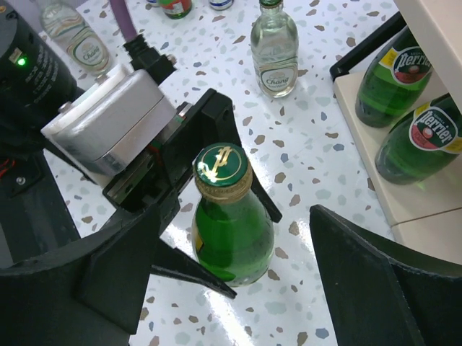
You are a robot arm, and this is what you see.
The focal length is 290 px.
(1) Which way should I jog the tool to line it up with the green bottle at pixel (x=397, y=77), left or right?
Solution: Right.
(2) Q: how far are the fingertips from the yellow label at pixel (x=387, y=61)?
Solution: Approx. 261 mm.
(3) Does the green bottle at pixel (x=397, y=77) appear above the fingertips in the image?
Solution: Yes.
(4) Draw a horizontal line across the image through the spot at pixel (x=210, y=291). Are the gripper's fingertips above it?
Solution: Yes.
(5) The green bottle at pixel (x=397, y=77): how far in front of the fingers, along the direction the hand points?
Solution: Approx. 191 mm.
